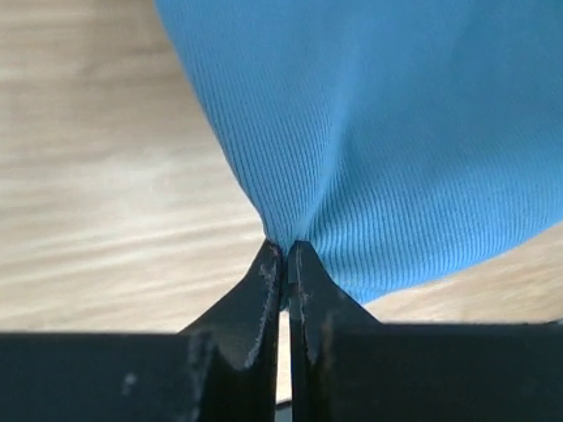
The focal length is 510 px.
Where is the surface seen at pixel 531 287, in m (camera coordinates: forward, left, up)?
(0.377, -0.187, -0.057)

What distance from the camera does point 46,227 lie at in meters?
0.25

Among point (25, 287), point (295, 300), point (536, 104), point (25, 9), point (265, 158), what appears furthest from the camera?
point (25, 287)

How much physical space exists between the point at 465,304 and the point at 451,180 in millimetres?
231

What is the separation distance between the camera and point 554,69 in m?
0.18

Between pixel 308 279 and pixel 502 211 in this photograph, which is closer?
pixel 308 279

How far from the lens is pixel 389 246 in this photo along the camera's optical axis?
0.498ft

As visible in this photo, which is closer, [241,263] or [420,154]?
[420,154]

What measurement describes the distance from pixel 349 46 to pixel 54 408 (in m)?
0.17

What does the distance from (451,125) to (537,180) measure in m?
0.03

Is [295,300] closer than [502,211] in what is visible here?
Yes

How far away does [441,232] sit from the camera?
15.4 centimetres

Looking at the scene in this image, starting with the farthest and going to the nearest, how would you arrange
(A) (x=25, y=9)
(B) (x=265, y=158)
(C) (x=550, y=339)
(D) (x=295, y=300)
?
(A) (x=25, y=9), (B) (x=265, y=158), (D) (x=295, y=300), (C) (x=550, y=339)

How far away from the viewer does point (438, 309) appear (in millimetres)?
352

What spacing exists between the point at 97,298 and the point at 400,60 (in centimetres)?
19.2

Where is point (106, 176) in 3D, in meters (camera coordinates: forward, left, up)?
(0.249, 0.084, 0.017)

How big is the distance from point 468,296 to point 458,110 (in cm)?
22.0

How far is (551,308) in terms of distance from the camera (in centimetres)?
39.3

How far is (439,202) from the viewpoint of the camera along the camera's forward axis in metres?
0.15

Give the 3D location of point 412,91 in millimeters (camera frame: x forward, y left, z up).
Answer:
(177, -46, 42)

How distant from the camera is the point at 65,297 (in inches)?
10.40

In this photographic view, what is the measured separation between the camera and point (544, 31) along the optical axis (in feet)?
0.64

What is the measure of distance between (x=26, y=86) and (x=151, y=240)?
0.09m
